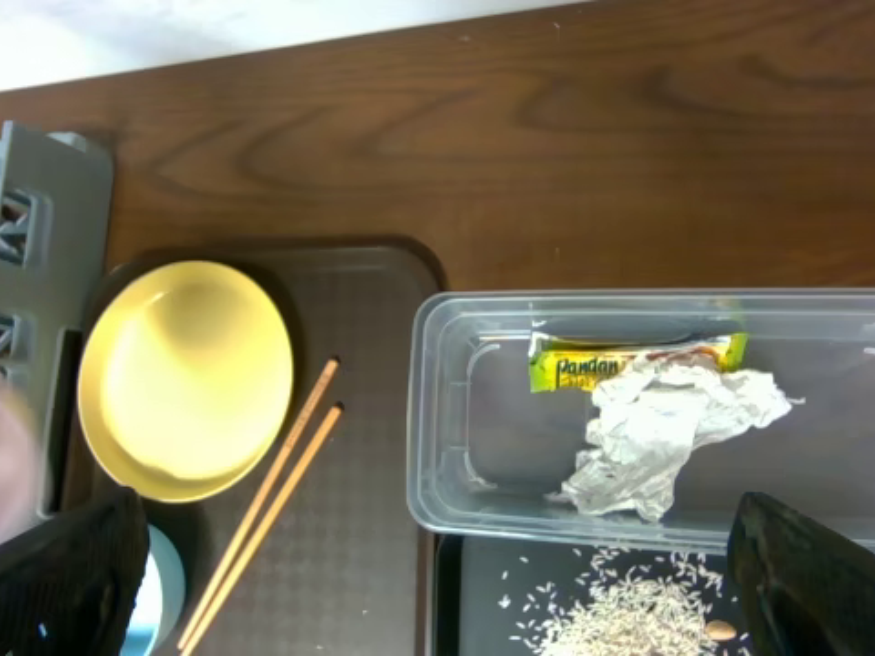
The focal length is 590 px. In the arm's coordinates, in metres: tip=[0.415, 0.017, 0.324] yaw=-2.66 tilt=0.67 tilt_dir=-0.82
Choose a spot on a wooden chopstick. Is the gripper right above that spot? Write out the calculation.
Wooden chopstick: pixel (332, 363)
Spot straight below the gripper: (531, 476)
Gap right in the image ≈ -0.147 m
Gap up in the image ≈ 0.081 m
Image right, in the arm's axes = (cos(yaw), sin(yaw)) = (cos(-2.66), sin(-2.66)) = (-0.886, -0.463)
Image up, in the arm's axes = (-sin(yaw), cos(yaw)) = (0.463, -0.886)
Move = gap right × image right + gap up × image up = -0.147 × (-0.886, -0.463) + 0.081 × (0.463, -0.886) = (0.168, -0.004) m
Target = tip + move = (0.415, 0.017) + (0.168, -0.004) = (0.583, 0.013) m
Length of the move = √(0.168² + (-0.004)²) = 0.168 m
Lined up (within 0.02 m)? 0.168 ≥ 0.02, so no
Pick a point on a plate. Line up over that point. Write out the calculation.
Plate: pixel (186, 370)
Spot straight below the gripper: (531, 476)
Gap right in the image ≈ -0.273 m
Gap up in the image ≈ 0.078 m
Image right, in the arm's axes = (cos(yaw), sin(yaw)) = (cos(-2.66), sin(-2.66)) = (-0.886, -0.463)
Image up, in the arm's axes = (-sin(yaw), cos(yaw)) = (0.463, -0.886)
Move = gap right × image right + gap up × image up = -0.273 × (-0.886, -0.463) + 0.078 × (0.463, -0.886) = (0.278, 0.057) m
Target = tip + move = (0.415, 0.017) + (0.278, 0.057) = (0.693, 0.074) m
Length of the move = √(0.278² + 0.057²) = 0.284 m
Lined up already (within 0.02 m)? 0.284 ≥ 0.02, so no
